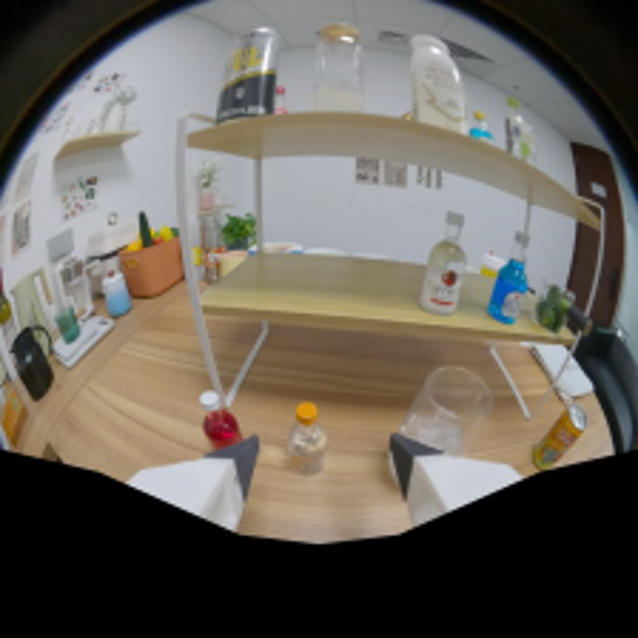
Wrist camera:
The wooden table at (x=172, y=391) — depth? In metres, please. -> Looks like 0.323 metres.
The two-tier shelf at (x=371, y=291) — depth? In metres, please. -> Looks like 0.264 metres.
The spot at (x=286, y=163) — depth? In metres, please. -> Looks like 1.684 metres.
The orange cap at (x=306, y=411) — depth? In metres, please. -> Looks like 0.200 metres.
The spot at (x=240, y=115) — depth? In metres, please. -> Looks like 0.146 metres.
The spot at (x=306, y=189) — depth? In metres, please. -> Looks like 1.779 metres.
